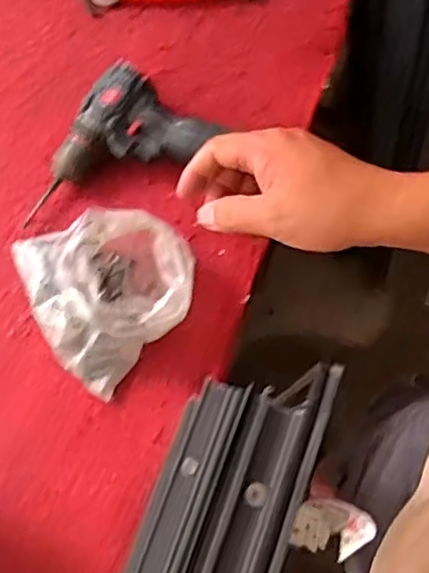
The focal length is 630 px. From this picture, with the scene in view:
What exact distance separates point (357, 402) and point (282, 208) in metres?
1.335

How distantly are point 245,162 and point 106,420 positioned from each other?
0.990 ft

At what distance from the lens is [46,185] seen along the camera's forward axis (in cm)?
67.7

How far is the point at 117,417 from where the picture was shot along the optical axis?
62.4cm

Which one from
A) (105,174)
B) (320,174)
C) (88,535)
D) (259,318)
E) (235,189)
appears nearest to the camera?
(320,174)

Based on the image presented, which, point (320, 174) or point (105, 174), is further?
point (105, 174)

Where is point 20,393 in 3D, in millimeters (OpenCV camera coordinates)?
(-189, 103, 620)

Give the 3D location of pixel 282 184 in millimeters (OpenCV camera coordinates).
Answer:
(46, -69, 425)

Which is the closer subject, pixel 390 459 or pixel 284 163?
pixel 284 163

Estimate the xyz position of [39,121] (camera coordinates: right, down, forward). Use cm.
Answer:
(-19.6, -18.5, 69.3)

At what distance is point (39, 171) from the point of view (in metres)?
0.681

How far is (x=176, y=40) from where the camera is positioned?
0.717 meters

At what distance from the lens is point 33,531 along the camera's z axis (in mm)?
598

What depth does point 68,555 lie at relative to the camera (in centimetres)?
60.0

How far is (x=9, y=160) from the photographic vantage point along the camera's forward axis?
68.6cm

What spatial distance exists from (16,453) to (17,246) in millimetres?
204

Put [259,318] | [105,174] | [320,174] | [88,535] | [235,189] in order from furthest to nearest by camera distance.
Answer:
[259,318]
[105,174]
[88,535]
[235,189]
[320,174]

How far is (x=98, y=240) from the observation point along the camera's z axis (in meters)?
0.605

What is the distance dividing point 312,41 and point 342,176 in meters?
0.360

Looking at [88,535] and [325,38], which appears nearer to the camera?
[88,535]

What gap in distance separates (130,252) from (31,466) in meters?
0.226

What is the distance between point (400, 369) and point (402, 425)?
0.984m

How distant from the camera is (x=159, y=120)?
0.653m
